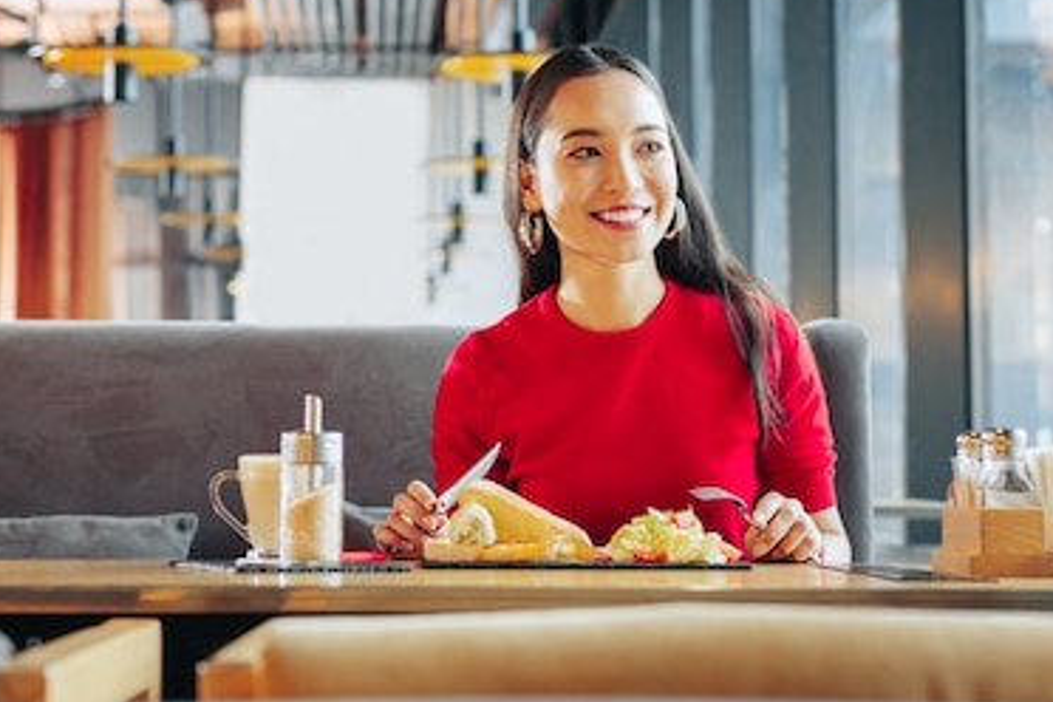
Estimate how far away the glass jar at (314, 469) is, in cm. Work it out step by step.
Endpoints: (311, 393), (310, 566)
Physical size ≈ 18.4 cm
Size in the image = sqrt((311 - 310)^2 + (566 - 393)^2) = 173 px
Focal length ≈ 2020 px
Distance from the camera = focal length * physical size / size in the image = 2020 * 18.4 / 173 = 214.8 cm
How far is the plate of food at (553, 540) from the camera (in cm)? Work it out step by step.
Endpoints: (422, 552), (743, 556)
Physical size ≈ 33.8 cm
Size in the image = sqrt((743 - 422)^2 + (556 - 552)^2) = 321 px
Distance from the camera = focal length * physical size / size in the image = 2020 * 33.8 / 321 = 212.7 cm
